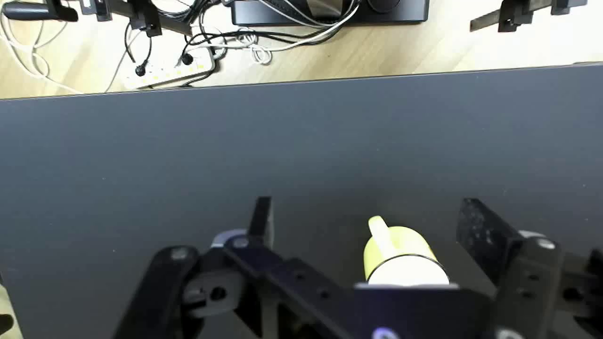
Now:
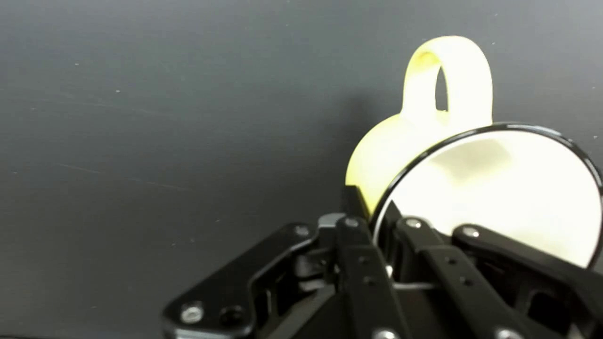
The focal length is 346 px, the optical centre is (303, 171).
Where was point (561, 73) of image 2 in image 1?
[427, 214]
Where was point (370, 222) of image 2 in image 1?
on the gripper
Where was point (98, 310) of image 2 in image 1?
out of view
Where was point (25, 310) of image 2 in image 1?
out of view
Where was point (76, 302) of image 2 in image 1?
out of view
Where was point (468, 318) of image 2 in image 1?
on the gripper
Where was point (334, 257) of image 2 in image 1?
on the gripper
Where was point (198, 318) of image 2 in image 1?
on the gripper
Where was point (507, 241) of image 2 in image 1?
on the gripper
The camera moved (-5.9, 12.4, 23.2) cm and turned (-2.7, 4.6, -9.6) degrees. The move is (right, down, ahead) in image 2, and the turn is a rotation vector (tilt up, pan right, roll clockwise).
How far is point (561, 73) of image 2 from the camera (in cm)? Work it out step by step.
Match in image 1: (427, 214)
Lens distortion: small
With the camera's turn undone = (427, 214) rotated by (2.7, -4.6, 9.6) degrees = (389, 214)
Shift in x = 389 − 561 = -172 px
Pixels from centre = 389 − 303 = 86 px
Depth = (focal length × move right − pixels from centre × move ahead) / shift = (346 × (-5.9) − 86 × 23.2) / (-172) = (-2041.4 − 1995.2) / (-172) = -4036.6 / (-172) = 23.5 cm
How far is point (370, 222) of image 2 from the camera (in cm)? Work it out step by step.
Match in image 1: it moves with the camera, so can't triangulate
Depth by eye ≈ 14.0 cm
